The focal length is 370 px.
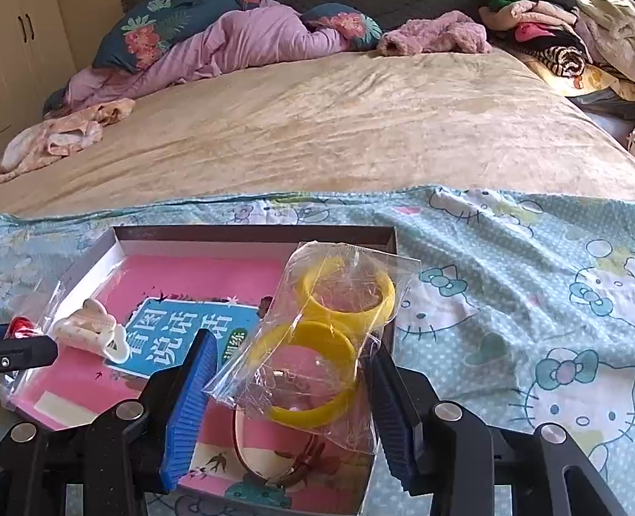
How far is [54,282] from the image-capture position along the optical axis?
1.128 feet

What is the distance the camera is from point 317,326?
117mm

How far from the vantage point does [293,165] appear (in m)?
0.504

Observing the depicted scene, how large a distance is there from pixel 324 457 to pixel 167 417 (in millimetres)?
145

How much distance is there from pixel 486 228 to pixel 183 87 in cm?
128.4

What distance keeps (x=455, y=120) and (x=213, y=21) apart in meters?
1.154

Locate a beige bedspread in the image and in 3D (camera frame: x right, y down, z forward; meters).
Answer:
(322, 122), at (0.011, -0.242, 0.636)

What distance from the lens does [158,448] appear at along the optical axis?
6.4cm

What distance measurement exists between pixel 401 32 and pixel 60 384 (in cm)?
143.2

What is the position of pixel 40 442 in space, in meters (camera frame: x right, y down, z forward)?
(-0.057, 0.040, 0.054)

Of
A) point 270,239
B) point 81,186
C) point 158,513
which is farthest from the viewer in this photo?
point 81,186

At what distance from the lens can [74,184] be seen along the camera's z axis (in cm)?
60.1

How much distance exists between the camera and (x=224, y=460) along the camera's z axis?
191 mm

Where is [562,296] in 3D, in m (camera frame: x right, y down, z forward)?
(0.202, 0.032, 0.256)

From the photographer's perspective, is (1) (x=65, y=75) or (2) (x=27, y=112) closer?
(2) (x=27, y=112)

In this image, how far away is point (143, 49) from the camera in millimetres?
1117

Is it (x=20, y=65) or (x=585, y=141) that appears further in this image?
(x=20, y=65)

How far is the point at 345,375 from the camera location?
0.110 m
